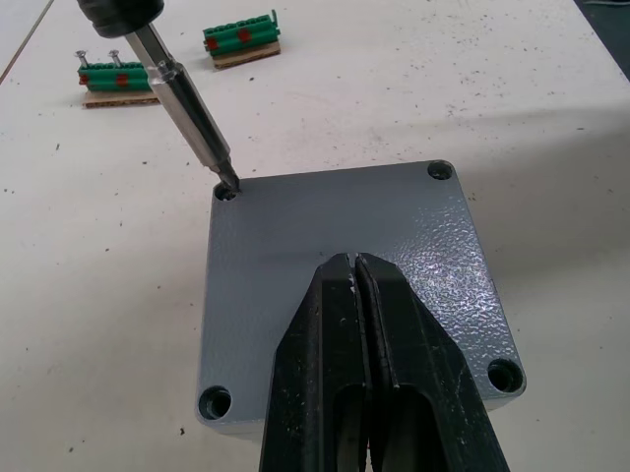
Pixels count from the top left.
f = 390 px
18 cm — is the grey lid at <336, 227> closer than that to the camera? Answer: yes
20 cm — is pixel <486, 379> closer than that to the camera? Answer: yes
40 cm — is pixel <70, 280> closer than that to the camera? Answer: yes
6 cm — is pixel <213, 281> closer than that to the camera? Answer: no
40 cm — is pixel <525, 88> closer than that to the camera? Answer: yes
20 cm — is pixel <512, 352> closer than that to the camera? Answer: yes
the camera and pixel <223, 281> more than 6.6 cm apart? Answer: yes
